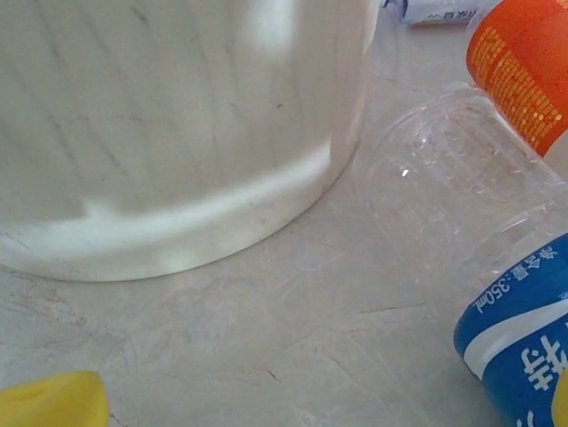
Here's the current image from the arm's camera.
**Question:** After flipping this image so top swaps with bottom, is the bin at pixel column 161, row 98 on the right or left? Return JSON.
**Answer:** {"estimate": "left"}

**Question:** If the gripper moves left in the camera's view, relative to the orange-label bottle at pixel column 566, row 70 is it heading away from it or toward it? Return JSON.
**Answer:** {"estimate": "away from it"}

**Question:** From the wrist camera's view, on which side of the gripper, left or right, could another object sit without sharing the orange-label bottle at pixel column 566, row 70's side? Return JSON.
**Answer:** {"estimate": "left"}

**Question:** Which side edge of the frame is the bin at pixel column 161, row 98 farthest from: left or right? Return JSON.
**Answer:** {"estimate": "right"}

